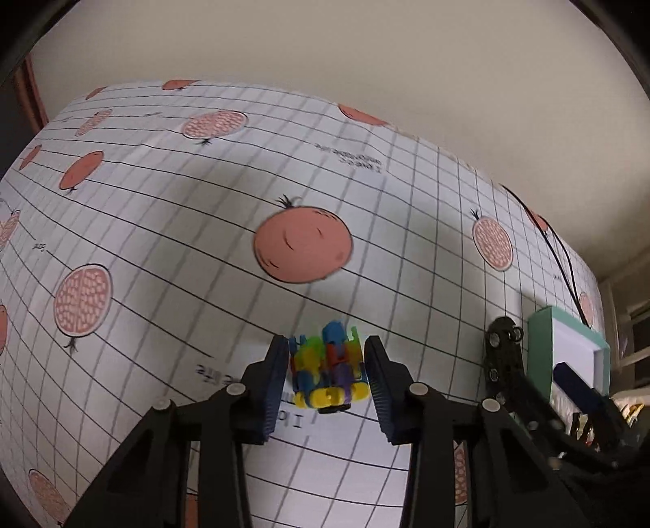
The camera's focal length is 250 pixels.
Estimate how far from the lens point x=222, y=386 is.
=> 12.5 centimeters from the camera.
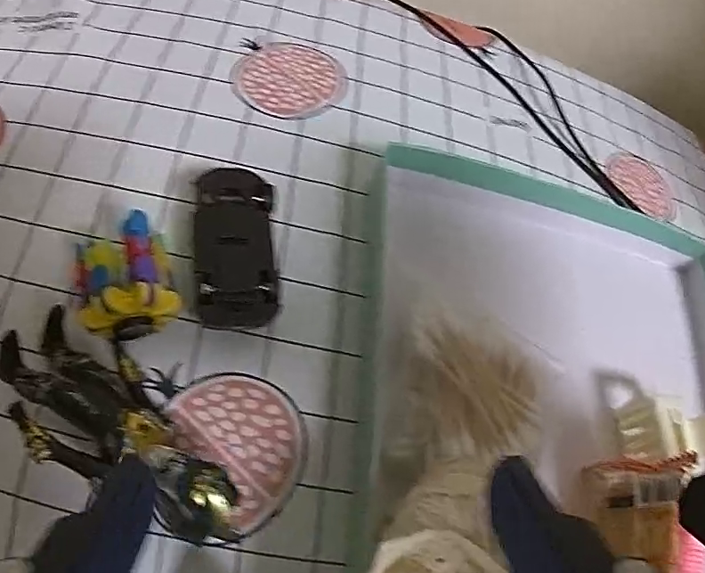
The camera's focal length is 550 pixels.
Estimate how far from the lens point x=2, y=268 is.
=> 20.3 centimeters from the camera.
